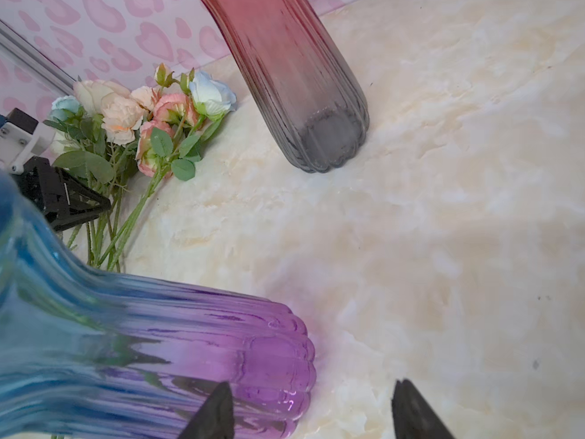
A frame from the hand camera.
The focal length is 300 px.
distance camera the spot at pixel (x=35, y=46) Answer: Somewhere near 68.9 cm.
From this vantage point, how far off is the spot at pixel (x=267, y=85)? Answer: It's roughly 24.9 cm from the lens.
Any idea how far the spot at pixel (x=371, y=188) is from the spot at pixel (x=342, y=299)? Answer: They're about 10.5 cm apart.
What is the distance between the camera and the spot at pixel (x=299, y=225)? Answer: I'd estimate 31.5 cm.
How much greater is the camera distance to the spot at pixel (x=371, y=188) than to the spot at pixel (x=296, y=317)? Answer: Roughly 4.5 cm farther from the camera.
I want to know how far the spot at pixel (x=438, y=132) is from the camera. Answer: The camera is 28.1 cm from the spot at pixel (x=438, y=132).
What's the as-the-crow-flies distance from the spot at pixel (x=299, y=225) to the spot at pixel (x=438, y=132)? Answer: Close to 16.0 cm.
